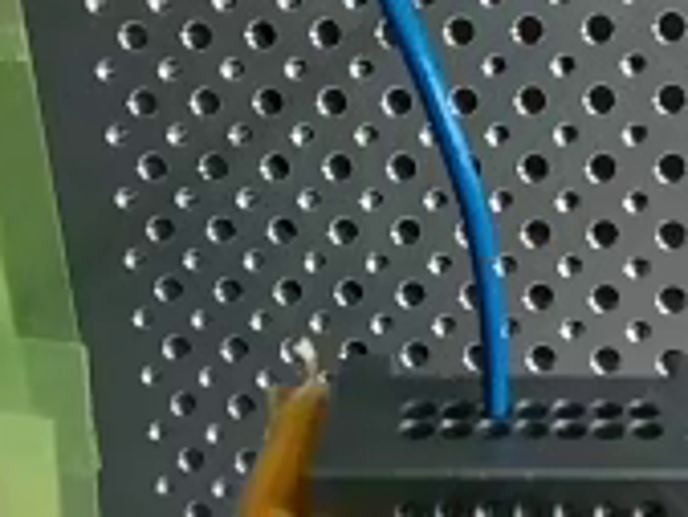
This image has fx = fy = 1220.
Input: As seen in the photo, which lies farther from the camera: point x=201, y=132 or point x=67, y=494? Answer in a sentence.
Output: Out of point x=201, y=132 and point x=67, y=494, the one further from the camera is point x=67, y=494.
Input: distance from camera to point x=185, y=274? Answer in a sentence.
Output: The camera's distance to point x=185, y=274 comes out to 40.0 cm.
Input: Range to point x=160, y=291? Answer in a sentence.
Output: The depth of point x=160, y=291 is 40.7 cm.
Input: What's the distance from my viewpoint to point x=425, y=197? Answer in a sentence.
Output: The range from the camera to point x=425, y=197 is 36.8 cm.
